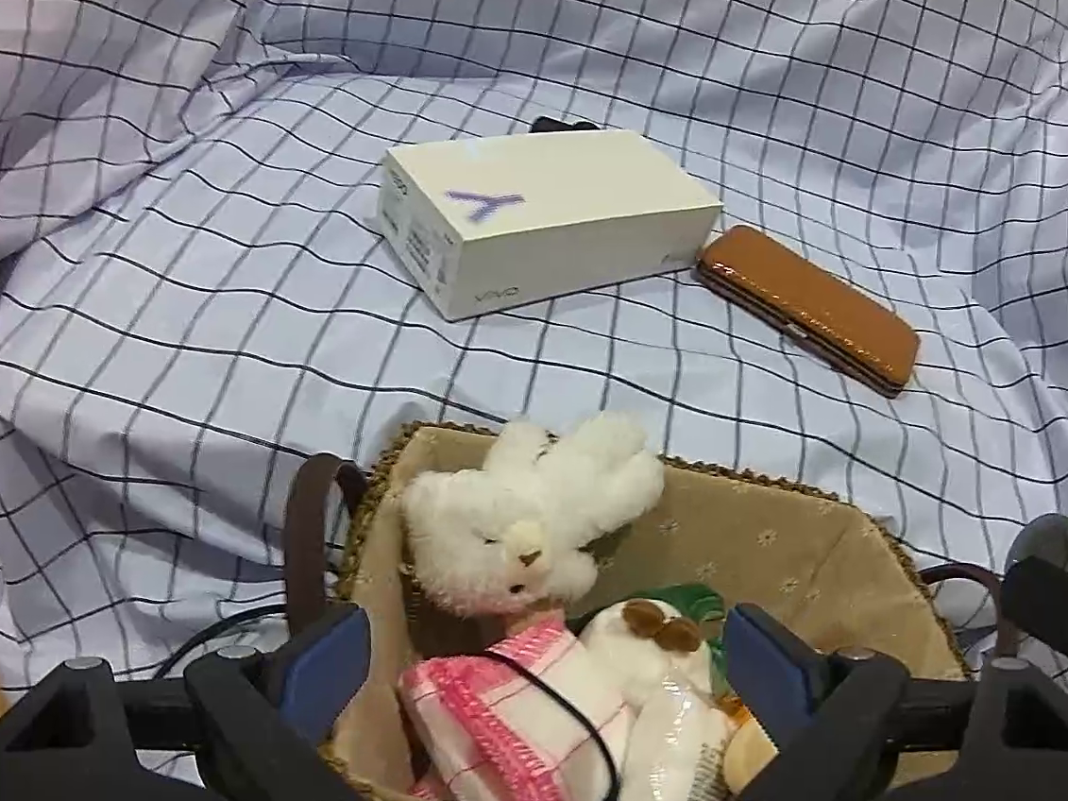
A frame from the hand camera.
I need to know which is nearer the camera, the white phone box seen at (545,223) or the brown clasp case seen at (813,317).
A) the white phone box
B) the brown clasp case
A) the white phone box
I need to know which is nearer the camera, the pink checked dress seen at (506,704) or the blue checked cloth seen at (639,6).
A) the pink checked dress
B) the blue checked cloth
A) the pink checked dress
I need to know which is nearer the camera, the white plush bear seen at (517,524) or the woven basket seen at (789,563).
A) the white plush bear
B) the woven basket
A) the white plush bear
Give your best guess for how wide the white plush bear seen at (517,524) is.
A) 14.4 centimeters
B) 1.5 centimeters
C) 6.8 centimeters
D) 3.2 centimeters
C) 6.8 centimeters
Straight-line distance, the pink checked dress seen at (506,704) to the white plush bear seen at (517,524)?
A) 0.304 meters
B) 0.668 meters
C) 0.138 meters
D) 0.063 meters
D) 0.063 meters
